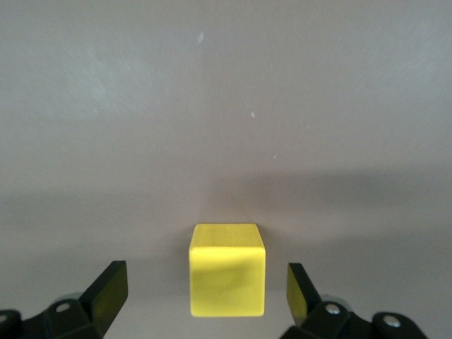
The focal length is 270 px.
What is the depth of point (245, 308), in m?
0.179
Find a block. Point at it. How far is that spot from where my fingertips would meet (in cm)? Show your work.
Where the fingertips would meet: pixel (209, 270), depth: about 16.4 cm
Block: pixel (227, 251), depth: about 17.9 cm
Forward = object depth - fingertip depth = 17.9 - 16.4 = 1.5 cm
Right of the fingertips: about 1.0 cm
Down from the fingertips: about -0.7 cm
Distance = sqrt(forward^2 + right^2 + down^2) = sqrt(1.5^2 + 1.0^2 + (-0.7)^2) = 1.9 cm
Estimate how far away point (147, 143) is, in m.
0.213
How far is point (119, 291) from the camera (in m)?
0.139
